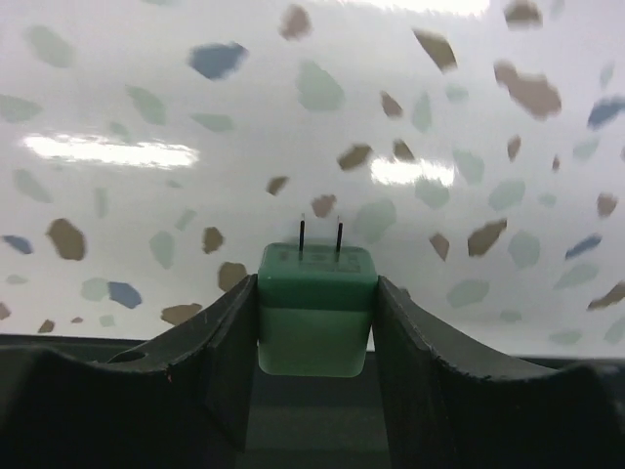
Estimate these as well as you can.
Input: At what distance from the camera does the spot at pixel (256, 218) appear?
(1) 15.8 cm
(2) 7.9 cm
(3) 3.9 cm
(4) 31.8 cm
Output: (1)
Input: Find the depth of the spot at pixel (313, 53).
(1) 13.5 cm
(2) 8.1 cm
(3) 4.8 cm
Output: (1)
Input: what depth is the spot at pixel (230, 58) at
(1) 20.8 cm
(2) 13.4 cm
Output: (2)
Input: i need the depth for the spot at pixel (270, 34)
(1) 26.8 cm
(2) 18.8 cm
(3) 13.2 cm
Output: (3)
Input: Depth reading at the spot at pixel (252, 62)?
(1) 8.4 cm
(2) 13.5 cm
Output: (2)
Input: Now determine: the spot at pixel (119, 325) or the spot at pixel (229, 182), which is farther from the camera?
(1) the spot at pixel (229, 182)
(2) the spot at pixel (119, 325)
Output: (2)
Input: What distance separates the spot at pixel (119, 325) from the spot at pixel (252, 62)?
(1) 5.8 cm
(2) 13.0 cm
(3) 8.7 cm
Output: (2)
